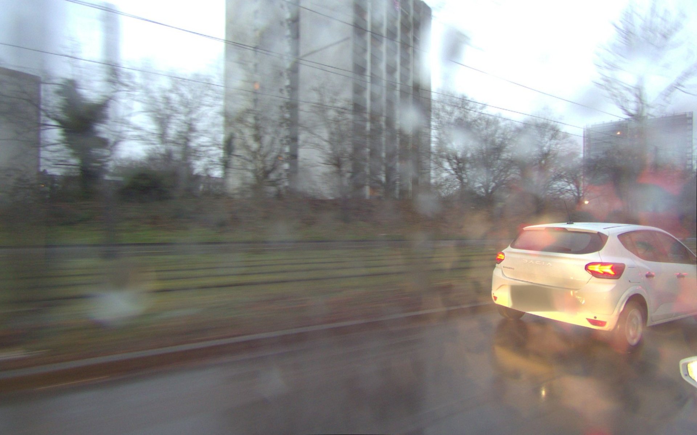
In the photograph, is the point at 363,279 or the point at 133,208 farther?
the point at 133,208

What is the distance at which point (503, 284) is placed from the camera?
433cm

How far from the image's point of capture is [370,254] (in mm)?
13805

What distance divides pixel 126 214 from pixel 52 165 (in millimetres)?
4347

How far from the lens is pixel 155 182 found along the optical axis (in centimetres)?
2500

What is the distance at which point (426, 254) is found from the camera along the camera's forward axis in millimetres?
13705

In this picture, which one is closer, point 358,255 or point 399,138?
point 399,138

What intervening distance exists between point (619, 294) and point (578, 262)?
74 centimetres

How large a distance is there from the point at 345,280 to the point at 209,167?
2929 cm

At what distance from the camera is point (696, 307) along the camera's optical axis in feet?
17.3

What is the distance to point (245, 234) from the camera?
2326cm

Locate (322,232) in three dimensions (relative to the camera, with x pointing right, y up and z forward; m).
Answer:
(-2.14, -0.86, 26.48)

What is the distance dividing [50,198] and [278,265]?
20.7m

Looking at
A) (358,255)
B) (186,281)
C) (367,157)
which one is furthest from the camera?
(367,157)

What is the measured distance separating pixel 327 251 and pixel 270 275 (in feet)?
22.8

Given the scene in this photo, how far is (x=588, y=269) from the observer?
3791 millimetres

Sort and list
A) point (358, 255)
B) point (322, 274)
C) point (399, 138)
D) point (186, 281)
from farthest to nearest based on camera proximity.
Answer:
point (358, 255)
point (322, 274)
point (186, 281)
point (399, 138)

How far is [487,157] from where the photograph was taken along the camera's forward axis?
1292 inches

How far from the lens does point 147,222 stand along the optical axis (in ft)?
72.3

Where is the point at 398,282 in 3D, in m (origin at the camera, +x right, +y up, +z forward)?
(1.01, -1.28, 7.65)

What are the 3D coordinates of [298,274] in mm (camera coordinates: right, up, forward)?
(-1258, -1262, 8608)

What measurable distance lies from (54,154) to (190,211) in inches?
355

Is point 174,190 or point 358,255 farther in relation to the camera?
point 174,190
